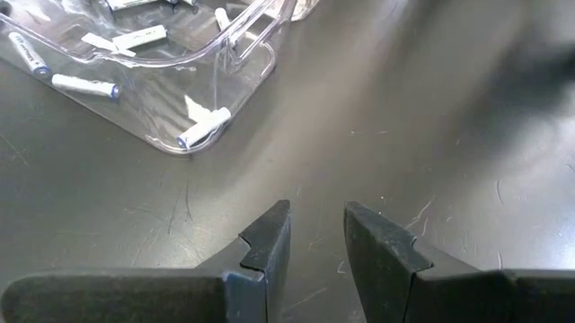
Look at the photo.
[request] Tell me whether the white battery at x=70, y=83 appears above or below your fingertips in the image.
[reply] In the image, the white battery at x=70, y=83 is above the fingertips.
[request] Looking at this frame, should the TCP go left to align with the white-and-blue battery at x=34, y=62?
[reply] yes
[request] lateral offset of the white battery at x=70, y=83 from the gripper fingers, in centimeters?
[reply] I'd say 17.6 cm left.
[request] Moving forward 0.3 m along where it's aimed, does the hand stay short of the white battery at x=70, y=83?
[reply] no
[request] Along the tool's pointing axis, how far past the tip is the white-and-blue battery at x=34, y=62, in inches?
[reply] 5.3 in forward.
